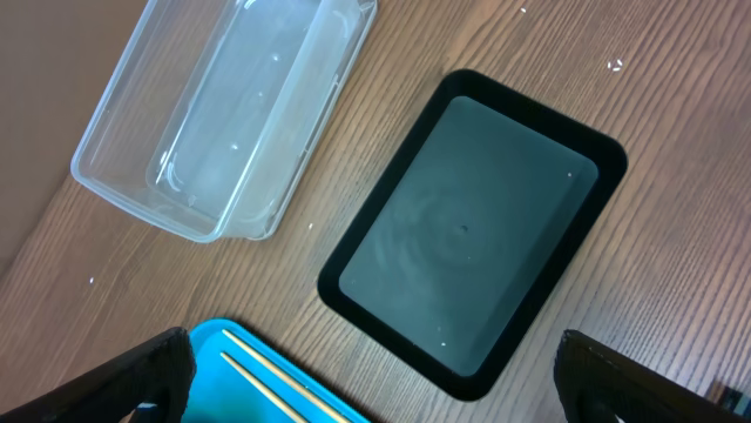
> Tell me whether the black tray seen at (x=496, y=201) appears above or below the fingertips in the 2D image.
above
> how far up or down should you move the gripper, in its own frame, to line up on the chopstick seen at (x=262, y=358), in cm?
down by 24.3 cm
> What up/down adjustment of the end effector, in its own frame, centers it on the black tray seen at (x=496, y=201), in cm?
down by 8.1 cm
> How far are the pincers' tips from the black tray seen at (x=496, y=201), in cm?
about 31.9 cm
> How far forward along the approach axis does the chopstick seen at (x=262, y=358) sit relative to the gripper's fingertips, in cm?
about 23.1 cm
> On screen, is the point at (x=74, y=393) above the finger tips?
no
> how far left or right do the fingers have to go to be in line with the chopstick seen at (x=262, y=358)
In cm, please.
left by 11.9 cm
